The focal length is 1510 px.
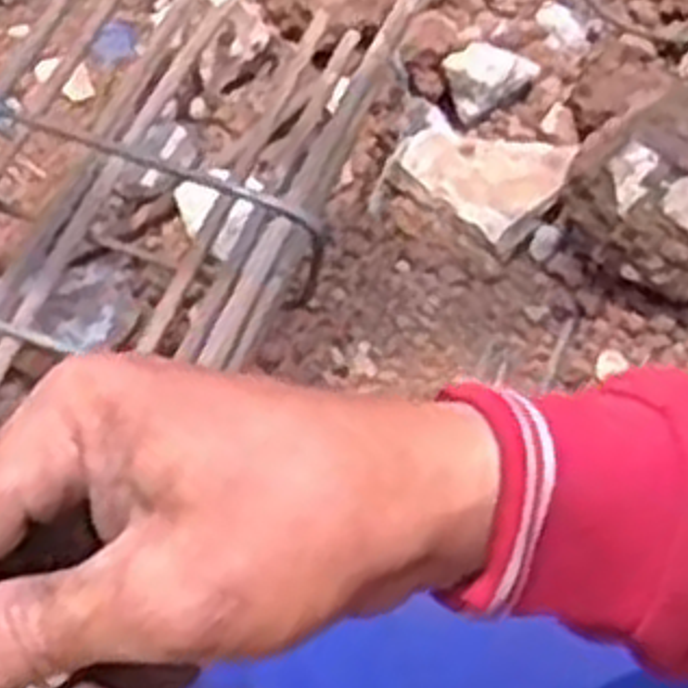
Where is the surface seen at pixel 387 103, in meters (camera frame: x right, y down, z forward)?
(0.033, -0.182, 1.135)

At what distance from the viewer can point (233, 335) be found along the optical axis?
95.5 cm

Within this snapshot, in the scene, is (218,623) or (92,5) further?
(92,5)

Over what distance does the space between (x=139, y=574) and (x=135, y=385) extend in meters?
0.043

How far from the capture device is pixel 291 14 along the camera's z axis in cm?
114.4

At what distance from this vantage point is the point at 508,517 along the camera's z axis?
353 mm

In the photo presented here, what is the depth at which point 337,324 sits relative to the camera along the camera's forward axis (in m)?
1.060

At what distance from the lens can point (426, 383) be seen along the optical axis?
1.044 m

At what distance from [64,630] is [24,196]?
803 millimetres

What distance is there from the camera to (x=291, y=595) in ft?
1.073

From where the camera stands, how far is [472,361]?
1.050 m

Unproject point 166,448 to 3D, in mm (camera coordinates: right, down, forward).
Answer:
(-39, 23, 328)

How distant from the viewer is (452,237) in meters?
1.082

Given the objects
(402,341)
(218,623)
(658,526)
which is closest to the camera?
(218,623)

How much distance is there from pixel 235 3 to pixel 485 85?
198 mm

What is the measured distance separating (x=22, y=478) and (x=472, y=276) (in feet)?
2.477

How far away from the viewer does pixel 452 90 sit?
1.141 metres

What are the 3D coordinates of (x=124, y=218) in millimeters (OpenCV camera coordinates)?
(-158, -91, 1077)

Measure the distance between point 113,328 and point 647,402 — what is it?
2.183 feet

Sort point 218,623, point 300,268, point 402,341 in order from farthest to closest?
1. point 402,341
2. point 300,268
3. point 218,623

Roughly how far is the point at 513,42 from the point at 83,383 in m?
0.887

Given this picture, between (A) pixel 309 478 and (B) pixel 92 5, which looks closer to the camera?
(A) pixel 309 478
